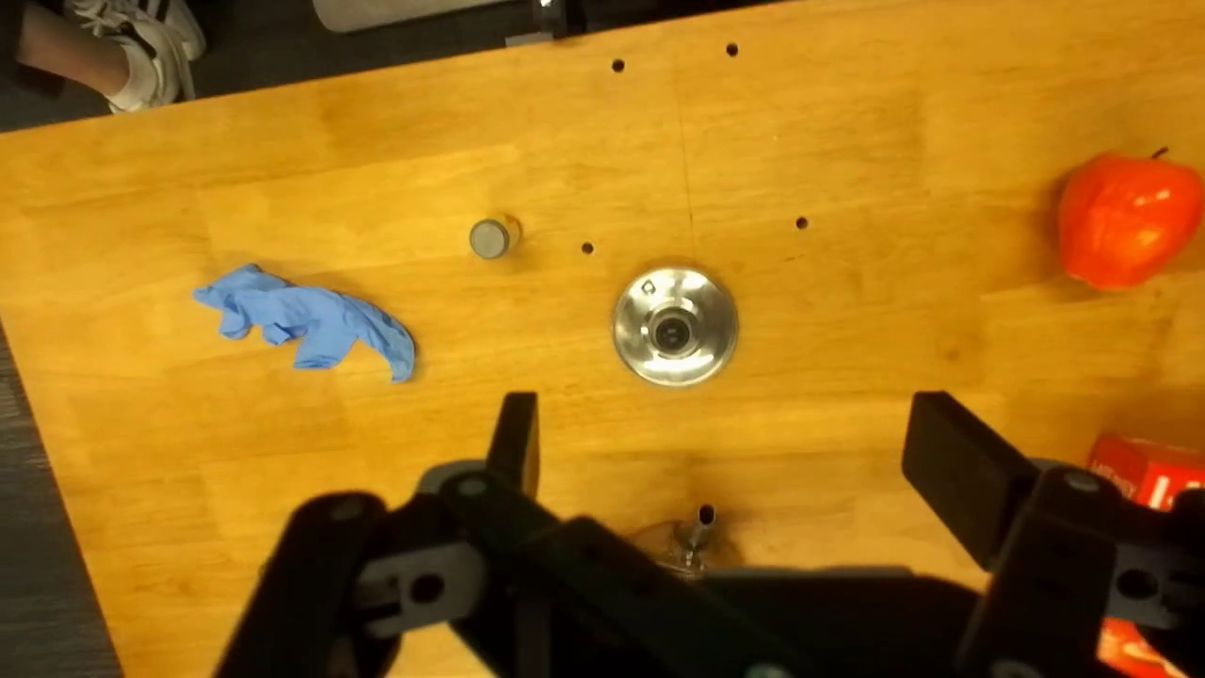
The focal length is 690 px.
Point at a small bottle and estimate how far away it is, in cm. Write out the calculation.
Location: (495, 234)
Endpoints: (470, 245), (520, 229)
Apparent span = √((520 − 470)² + (245 − 229)²) = 52 px
Real span ≈ 3.9 cm
Depth = focal length × real span / apparent span = 690 × 3.9 / 52 = 51.8 cm
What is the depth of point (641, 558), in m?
0.089
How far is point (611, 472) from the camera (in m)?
0.571
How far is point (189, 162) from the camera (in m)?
0.552
